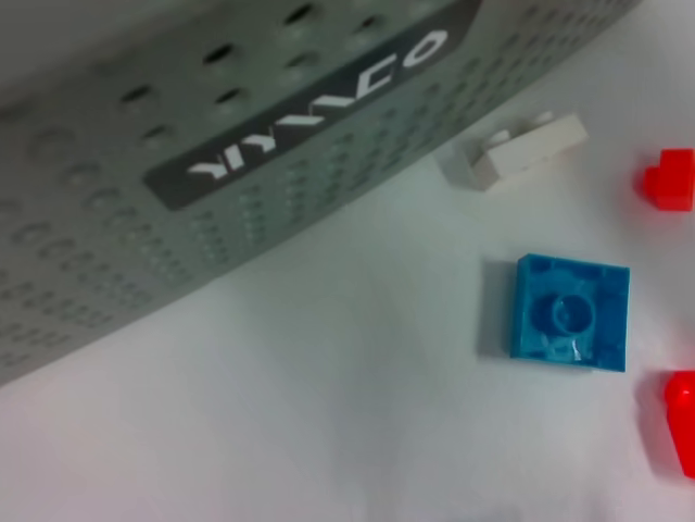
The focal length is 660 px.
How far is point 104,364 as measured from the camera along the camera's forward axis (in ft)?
0.64

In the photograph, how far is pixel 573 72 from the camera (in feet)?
0.74

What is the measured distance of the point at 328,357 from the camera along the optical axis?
201 millimetres

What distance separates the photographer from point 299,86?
94 millimetres

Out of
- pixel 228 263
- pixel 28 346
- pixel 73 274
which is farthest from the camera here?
pixel 228 263

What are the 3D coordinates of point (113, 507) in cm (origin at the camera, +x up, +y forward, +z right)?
(-6.8, 18.8, -6.4)

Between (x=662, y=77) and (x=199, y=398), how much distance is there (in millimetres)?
187

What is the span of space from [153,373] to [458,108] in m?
0.11

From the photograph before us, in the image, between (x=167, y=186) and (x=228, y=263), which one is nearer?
(x=167, y=186)

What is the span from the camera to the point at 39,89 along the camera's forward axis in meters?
0.06

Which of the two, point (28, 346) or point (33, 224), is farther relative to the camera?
point (28, 346)

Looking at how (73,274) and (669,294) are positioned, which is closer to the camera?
(73,274)

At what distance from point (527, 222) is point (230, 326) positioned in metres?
0.10

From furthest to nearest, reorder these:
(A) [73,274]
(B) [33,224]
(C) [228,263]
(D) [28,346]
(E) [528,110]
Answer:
(E) [528,110] > (C) [228,263] > (D) [28,346] > (A) [73,274] > (B) [33,224]

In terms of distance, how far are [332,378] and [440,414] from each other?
35 millimetres

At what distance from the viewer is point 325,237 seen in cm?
20.7

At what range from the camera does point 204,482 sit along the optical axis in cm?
19.1

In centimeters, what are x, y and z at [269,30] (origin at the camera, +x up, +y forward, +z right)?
(2.7, 7.5, -0.8)

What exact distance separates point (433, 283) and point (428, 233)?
0.053ft

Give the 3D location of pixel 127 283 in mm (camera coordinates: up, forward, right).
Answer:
(-4, 144, -46)

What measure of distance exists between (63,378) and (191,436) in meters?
0.04

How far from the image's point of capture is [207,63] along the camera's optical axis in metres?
0.07

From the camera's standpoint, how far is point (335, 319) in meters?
0.20
